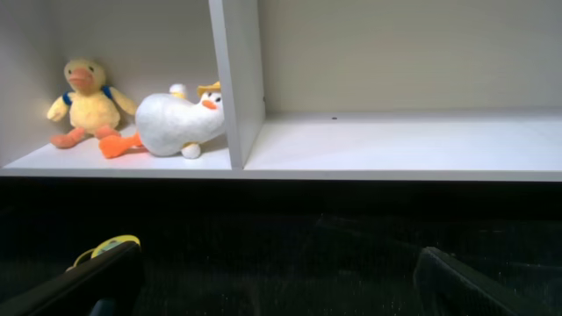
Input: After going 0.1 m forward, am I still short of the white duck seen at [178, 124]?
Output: yes
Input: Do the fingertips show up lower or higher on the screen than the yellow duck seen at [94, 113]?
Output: lower
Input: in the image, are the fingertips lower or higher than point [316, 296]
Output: higher
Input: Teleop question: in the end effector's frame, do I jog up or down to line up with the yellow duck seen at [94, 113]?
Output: down
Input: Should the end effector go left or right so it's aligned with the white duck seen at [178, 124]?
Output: left
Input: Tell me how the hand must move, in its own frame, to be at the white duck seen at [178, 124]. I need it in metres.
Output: left 0.121 m, down 0.046 m, forward 0.237 m
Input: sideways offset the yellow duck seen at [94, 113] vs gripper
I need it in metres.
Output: left 0.272 m
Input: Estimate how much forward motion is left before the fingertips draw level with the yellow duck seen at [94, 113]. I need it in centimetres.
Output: 31.5 cm
